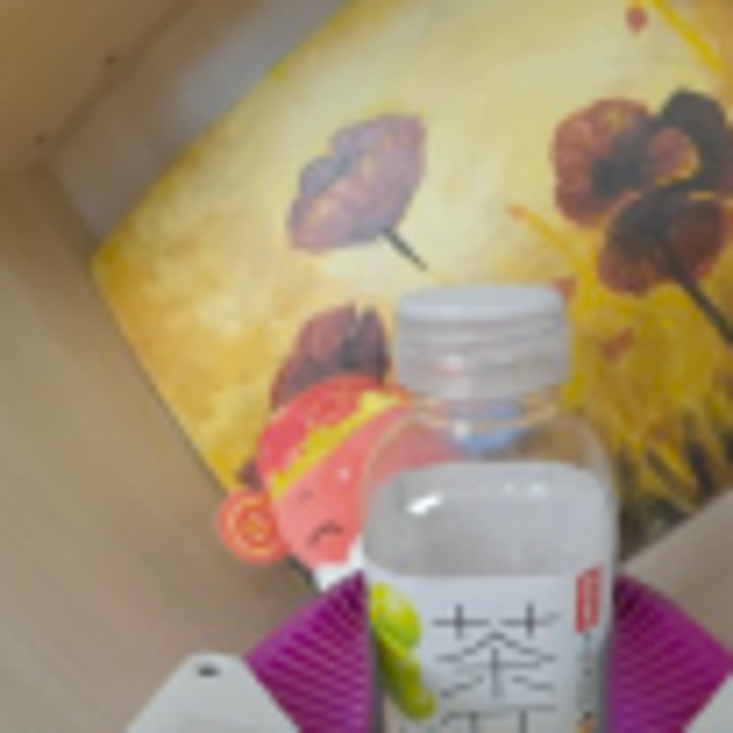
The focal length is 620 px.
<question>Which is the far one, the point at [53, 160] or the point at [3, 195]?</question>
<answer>The point at [53, 160]</answer>
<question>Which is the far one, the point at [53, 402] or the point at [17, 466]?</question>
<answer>The point at [53, 402]</answer>
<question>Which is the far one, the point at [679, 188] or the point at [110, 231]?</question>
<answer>The point at [110, 231]</answer>
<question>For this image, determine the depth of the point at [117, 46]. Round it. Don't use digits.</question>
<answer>Thirty-nine centimetres</answer>
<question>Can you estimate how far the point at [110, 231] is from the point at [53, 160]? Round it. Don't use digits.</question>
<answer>Nine centimetres</answer>
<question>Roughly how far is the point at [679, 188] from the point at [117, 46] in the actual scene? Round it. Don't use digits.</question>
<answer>Forty-one centimetres</answer>
